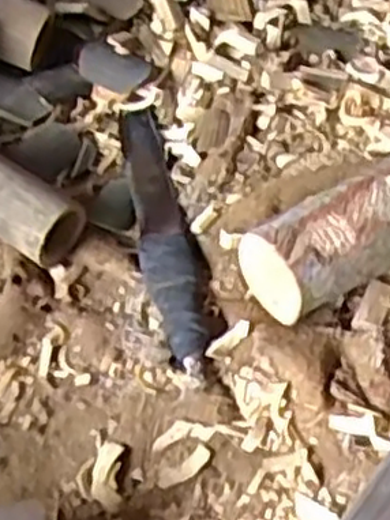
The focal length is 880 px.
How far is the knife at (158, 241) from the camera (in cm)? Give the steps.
Edges: (126, 113), (200, 370)
True size parallel to the image plane ≈ 20.2 cm
Size in the image = √((200 - 126)² + (370 - 113)²) = 267 px
Depth = focal length · true size / size in the image = 880 · 20.2 / 267 = 66.6 cm
